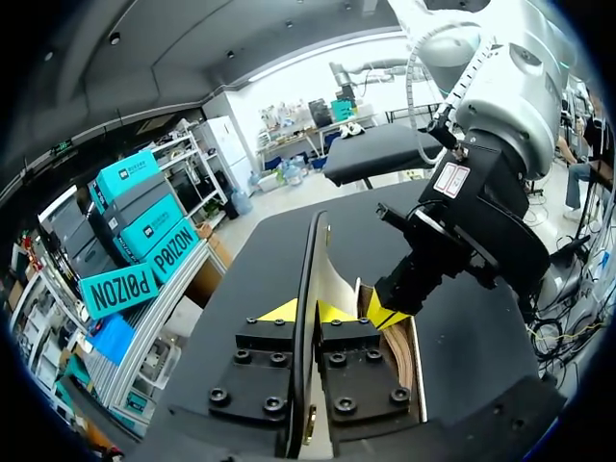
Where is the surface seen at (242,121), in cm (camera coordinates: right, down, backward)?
(-166.3, -272.2, -446.8)

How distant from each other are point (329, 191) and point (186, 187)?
2.39 metres

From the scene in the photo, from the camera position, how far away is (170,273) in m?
0.77

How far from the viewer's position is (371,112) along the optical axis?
12.341ft

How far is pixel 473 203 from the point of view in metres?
0.09

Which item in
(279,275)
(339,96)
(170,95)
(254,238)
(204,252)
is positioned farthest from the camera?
(170,95)

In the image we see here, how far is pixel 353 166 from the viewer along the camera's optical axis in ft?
3.37

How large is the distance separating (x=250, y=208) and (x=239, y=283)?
128.43 inches

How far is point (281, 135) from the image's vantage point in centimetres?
483.0

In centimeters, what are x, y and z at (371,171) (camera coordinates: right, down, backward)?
(33.3, -30.1, -100.7)

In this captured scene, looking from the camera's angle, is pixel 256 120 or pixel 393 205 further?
pixel 256 120

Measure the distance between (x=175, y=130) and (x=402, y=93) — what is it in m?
4.87

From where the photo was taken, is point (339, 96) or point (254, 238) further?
point (339, 96)

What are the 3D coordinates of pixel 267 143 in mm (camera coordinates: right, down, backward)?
(-1032, -2168, -4801)

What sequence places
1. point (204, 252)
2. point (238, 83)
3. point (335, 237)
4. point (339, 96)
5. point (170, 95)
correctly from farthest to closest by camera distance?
1. point (238, 83)
2. point (170, 95)
3. point (339, 96)
4. point (204, 252)
5. point (335, 237)

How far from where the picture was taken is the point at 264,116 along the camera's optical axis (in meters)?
4.74

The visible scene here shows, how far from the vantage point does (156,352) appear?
77.6 cm

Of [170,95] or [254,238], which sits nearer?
[254,238]

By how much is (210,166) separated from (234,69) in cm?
272.0

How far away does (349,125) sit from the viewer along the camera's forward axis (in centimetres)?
189.9

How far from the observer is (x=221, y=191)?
12.019ft

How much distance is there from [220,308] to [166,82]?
4.56 metres

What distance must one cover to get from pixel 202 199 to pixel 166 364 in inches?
117.91
